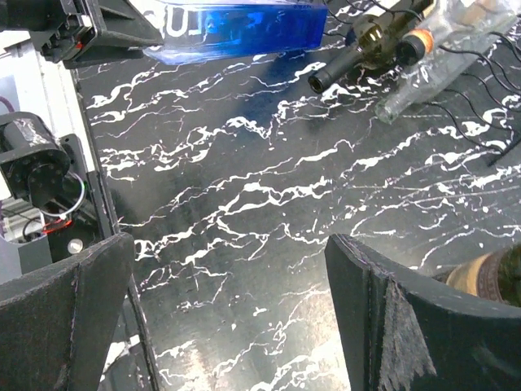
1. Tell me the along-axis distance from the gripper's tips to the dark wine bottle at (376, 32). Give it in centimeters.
approx. 38.9 centimeters
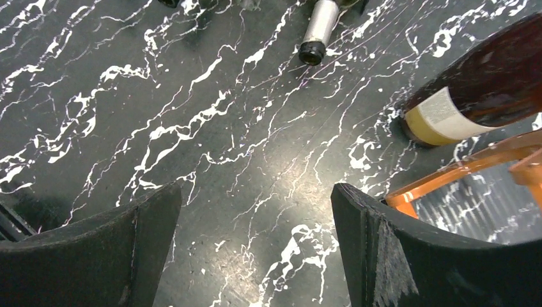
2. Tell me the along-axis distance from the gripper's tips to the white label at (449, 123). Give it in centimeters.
approx. 11.3 centimeters
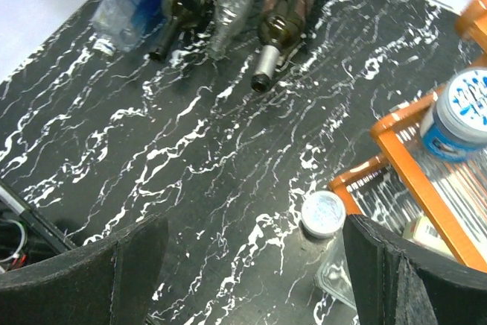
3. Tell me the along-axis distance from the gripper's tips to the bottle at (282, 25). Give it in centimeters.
approx. 43.1 centimeters
